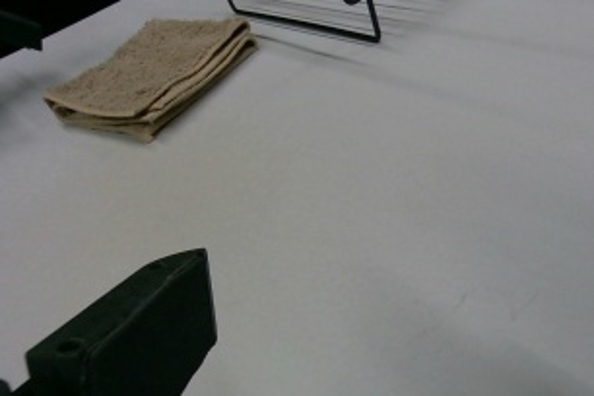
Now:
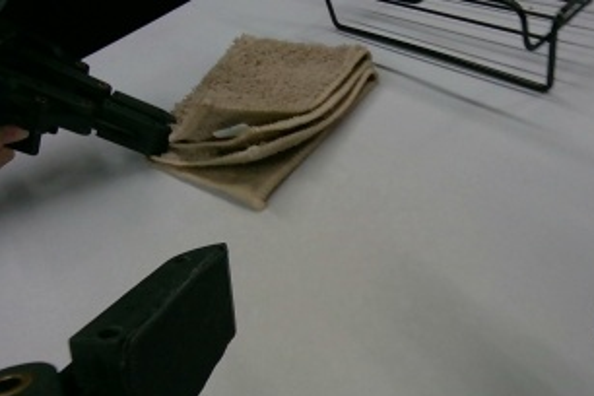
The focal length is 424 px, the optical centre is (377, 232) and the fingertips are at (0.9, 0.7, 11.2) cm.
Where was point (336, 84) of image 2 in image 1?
[217, 47]
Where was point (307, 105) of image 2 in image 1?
[194, 64]
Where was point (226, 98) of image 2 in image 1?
[130, 63]
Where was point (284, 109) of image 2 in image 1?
[175, 68]
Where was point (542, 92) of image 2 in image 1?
[375, 42]
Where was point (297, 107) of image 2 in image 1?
[186, 66]
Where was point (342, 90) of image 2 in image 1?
[223, 52]
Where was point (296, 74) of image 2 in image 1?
[190, 43]
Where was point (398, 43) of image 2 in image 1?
[278, 19]
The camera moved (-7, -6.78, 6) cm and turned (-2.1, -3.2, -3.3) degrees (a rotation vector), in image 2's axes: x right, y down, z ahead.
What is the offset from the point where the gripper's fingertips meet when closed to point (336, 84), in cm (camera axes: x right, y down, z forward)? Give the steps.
In image 1: (217, 47)
Lens distortion: small
Without the rotation = (217, 47) rotated by (2.1, 3.2, 3.3) degrees = (252, 24)
Disparity in x = 252 - 336 = -84 px
Pixels from centre = 252 - 377 = -125 px
Depth = (focal length * move right - pixels from centre * move ahead) / disparity = (424 * (-7) - (-125) * 6) / (-84) = (-2968 - (-750)) / (-84) = -2218 / (-84) = 26.4 cm
Right of the camera = (x - centre x) * depth / focal length = (336 - 377) * 26.4 / 424 = -2.6 cm
Down from the camera = (y - centre y) * depth / focal length = (84 - 232) * 26.4 / 424 = -9.2 cm
Offset = (right, down, depth) - fingertips = (-2.6, -9.2, 26.4) - (0.9, 0.7, 11.2) = (-3.5, -9.9, 15.2) cm
Is that point where the fingertips would close? no
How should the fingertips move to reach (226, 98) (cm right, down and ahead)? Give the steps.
In image 1: (130, 63)
Lens distortion: small
Without the rotation = (130, 63) rotated by (2.1, 3.2, 3.3) degrees = (167, 37)
Disparity in y = 37 - 98 = -61 px
Pixels from centre = 37 - 232 = -195 px
Depth = (focal length * move down - pixels from centre * move ahead) / disparity = (424 * (-6.78) - (-195) * 6) / (-61) = (-2874.72 - (-1170)) / (-61) = -1704.72 / (-61) = 27.9 cm
Right of the camera ~ -10.1 cm
Down from the camera ~ -8.9 cm
Offset = (right, down, depth) - fingertips = (-10.1, -8.9, 27.9) - (0.9, 0.7, 11.2) = (-11.0, -9.6, 16.7) cm
Is that point where the fingertips would close? no
